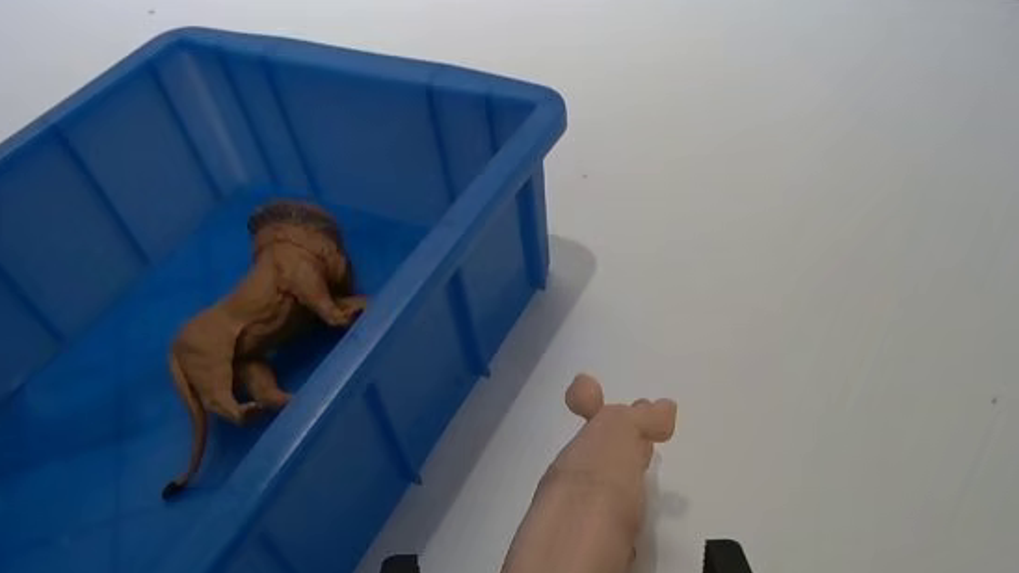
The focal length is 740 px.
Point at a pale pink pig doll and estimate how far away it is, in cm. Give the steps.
Position in the image: (571, 544)
Edge pixels: (514, 538), (630, 570)
Size in pixels = √((630 − 514)² + (570 − 538)²) = 120 px
Physical size ≈ 3.0 cm
Distance from the camera = focal length × physical size / size in pixels = 740 × 3.0 / 120 = 18.5 cm
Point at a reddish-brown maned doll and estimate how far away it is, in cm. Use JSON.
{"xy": [255, 317], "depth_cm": 24.8}
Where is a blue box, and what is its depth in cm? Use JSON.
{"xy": [378, 77], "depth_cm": 26.3}
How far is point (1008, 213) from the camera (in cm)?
29.5
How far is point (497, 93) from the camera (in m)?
0.247
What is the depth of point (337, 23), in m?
0.445
